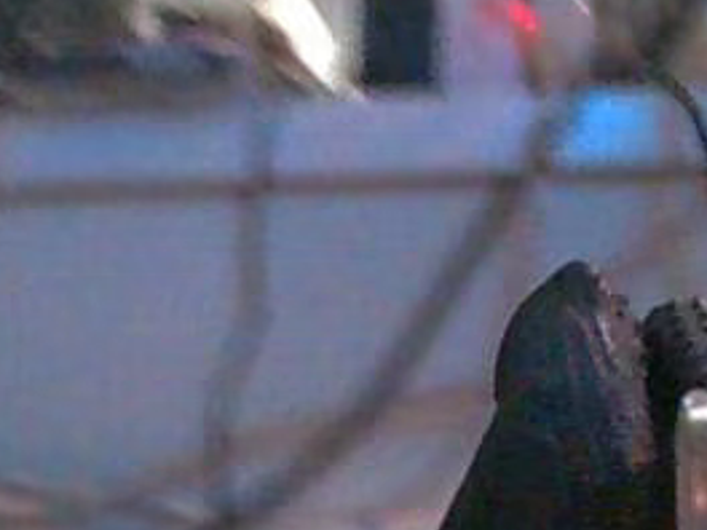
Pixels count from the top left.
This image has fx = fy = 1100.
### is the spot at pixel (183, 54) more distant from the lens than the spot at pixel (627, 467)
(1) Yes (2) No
(1) Yes

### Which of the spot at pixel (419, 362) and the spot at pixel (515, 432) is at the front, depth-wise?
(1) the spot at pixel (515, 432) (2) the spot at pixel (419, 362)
(1) the spot at pixel (515, 432)

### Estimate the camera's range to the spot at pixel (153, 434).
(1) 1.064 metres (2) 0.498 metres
(2) 0.498 metres

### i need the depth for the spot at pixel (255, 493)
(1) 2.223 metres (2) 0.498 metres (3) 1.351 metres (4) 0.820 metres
(2) 0.498 metres

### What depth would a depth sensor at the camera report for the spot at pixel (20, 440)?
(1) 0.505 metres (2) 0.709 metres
(1) 0.505 metres

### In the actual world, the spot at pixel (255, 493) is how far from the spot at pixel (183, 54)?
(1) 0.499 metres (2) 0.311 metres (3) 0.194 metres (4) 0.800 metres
(3) 0.194 metres

